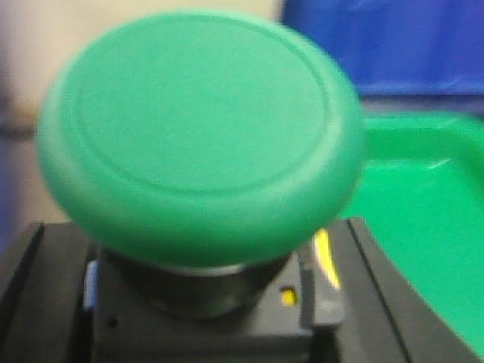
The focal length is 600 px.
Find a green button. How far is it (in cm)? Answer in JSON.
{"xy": [200, 135], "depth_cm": 7.3}
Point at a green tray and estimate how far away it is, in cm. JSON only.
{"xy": [471, 222], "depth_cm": 40.2}
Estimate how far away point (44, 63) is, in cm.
47.6
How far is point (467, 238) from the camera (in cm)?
38.9
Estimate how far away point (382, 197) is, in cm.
42.2
